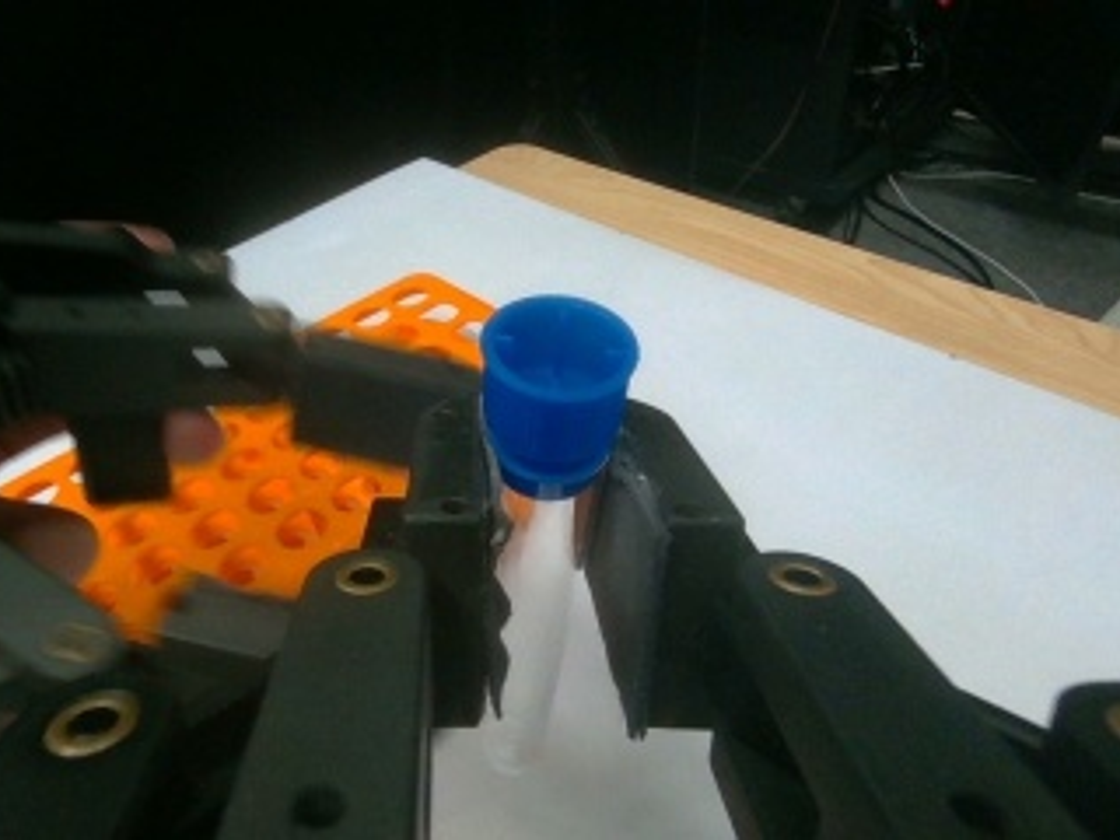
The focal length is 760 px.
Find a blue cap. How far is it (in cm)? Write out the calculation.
Position in the image: (561, 351)
Edges: (560, 295), (560, 495)
Span in pixels = 495 − 295 = 200 px
Actual span ≈ 2.0 cm
Distance = focal length × actual span ÷ span in pixels = 760 × 2.0 ÷ 200 = 7.6 cm
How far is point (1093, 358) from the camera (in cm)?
37.0
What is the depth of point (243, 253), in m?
0.517
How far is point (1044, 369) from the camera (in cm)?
36.9
